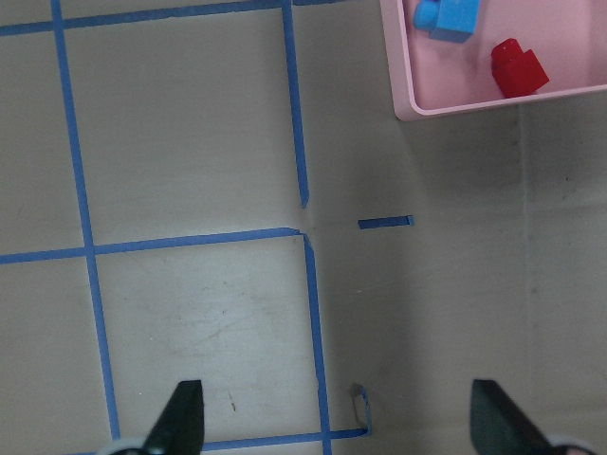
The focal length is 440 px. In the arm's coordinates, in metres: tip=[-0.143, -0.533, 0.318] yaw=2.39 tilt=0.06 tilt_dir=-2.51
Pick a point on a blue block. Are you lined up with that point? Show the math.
Blue block: pixel (450, 19)
Spot straight below the gripper: (316, 265)
Gap right in the image: about 0.132 m
Gap up in the image: about 0.242 m
Image right, in the arm's axes = (cos(yaw), sin(yaw)) = (cos(2.39), sin(2.39)) = (-0.731, 0.683)
Image up, in the arm's axes = (-sin(yaw), cos(yaw)) = (-0.683, -0.731)
Move = gap right * image right + gap up * image up = 0.132 * (-0.731, 0.683) + 0.242 * (-0.683, -0.731) = (-0.262, -0.087) m
Goal = tip + move = (-0.143, -0.533) + (-0.262, -0.087) = (-0.405, -0.620) m
Distance to move = sqrt((-0.262)^2 + (-0.087)^2) = 0.276 m
Lined up (within 0.02 m)? 0.276 >= 0.02, so no
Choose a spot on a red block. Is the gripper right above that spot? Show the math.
Red block: pixel (519, 75)
Spot straight below the gripper: (316, 265)
Gap right in the image: about 0.202 m
Gap up in the image: about 0.189 m
Image right, in the arm's axes = (cos(yaw), sin(yaw)) = (cos(2.39), sin(2.39)) = (-0.731, 0.683)
Image up, in the arm's axes = (-sin(yaw), cos(yaw)) = (-0.683, -0.731)
Move = gap right * image right + gap up * image up = 0.202 * (-0.731, 0.683) + 0.189 * (-0.683, -0.731) = (-0.277, 0.000) m
Goal = tip + move = (-0.143, -0.533) + (-0.277, 0.000) = (-0.420, -0.533) m
Distance to move = sqrt((-0.277)^2 + 0.000^2) = 0.277 m
Lined up (within 0.02 m)? 0.277 >= 0.02, so no
